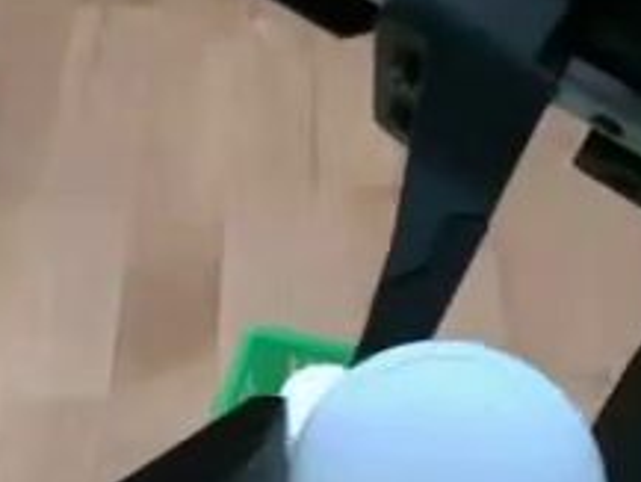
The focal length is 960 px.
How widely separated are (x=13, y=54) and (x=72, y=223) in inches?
5.40

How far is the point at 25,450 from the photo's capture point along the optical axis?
431mm

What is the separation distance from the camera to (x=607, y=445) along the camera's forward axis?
14.3 cm

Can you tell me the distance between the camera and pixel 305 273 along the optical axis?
0.487 metres

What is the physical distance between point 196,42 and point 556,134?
223 mm

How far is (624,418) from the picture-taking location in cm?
14.4

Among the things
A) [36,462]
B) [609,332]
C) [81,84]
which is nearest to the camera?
[36,462]

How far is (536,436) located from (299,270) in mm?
387

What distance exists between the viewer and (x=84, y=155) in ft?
1.755

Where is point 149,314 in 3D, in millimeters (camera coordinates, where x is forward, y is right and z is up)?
(473, -82, -36)

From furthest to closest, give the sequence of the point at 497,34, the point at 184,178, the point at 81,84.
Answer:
1. the point at 81,84
2. the point at 184,178
3. the point at 497,34

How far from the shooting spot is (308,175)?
0.526 meters

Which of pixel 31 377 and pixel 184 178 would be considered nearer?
pixel 31 377

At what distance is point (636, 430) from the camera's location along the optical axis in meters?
0.142

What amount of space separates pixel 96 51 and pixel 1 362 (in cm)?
21.1

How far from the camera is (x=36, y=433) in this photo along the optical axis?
0.436 m

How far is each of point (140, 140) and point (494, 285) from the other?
212 mm

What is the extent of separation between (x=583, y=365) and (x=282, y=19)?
0.954ft

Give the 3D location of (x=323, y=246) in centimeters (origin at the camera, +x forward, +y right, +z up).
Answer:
(49.6, 0.3, -0.3)

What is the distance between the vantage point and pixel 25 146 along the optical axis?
539 mm

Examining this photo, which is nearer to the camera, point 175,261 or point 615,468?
point 615,468

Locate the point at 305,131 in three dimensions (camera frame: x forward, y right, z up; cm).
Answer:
(54.5, -0.7, 6.1)

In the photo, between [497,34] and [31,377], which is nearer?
[497,34]
